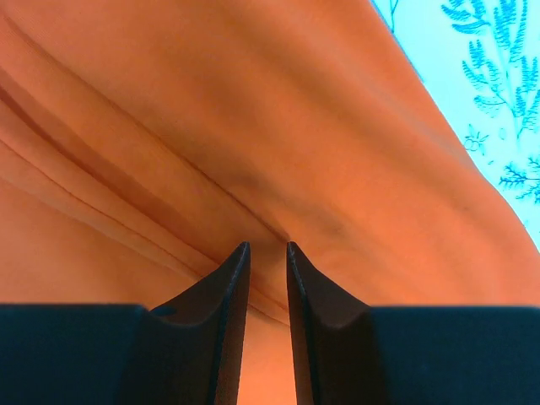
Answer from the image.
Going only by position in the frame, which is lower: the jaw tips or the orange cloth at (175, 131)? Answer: the jaw tips
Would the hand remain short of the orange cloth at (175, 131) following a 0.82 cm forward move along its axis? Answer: yes
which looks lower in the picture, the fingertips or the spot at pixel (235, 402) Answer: the spot at pixel (235, 402)
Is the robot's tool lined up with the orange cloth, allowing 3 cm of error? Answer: no
